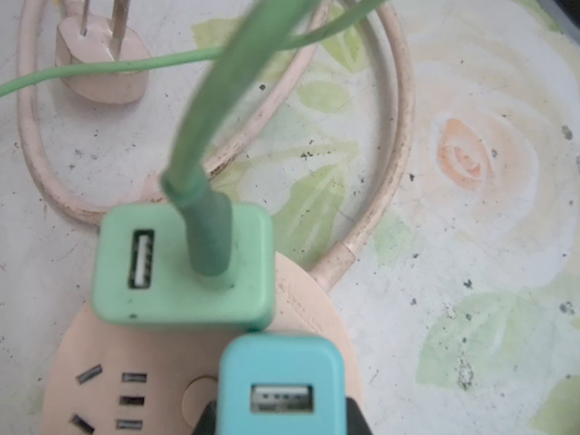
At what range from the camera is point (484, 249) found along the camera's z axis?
0.163 meters

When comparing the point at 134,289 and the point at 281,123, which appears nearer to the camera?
the point at 134,289

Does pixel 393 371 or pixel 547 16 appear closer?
pixel 393 371

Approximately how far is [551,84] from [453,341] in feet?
0.407

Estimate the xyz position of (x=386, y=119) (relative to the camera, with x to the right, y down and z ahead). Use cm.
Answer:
(4.4, -4.2, 17.5)

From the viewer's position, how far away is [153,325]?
0.079m

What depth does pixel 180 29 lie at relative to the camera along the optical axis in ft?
0.597

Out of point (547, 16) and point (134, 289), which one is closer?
point (134, 289)

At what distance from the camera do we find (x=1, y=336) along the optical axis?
149 millimetres

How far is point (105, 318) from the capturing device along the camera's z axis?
77 millimetres

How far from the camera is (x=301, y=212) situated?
6.44 inches

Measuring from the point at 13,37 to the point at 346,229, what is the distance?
18.0 cm

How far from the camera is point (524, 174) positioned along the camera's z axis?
0.171 meters

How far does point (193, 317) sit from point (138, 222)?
0.073ft

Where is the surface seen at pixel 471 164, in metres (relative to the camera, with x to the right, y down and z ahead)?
(0.081, -0.023, 0.171)

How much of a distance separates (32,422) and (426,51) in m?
0.224

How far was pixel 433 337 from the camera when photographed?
0.154m

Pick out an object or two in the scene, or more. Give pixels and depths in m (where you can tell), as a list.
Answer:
- teal charger (281, 370): 0.078 m
- green charger (181, 287): 0.077 m
- braided green cable (251, 48)
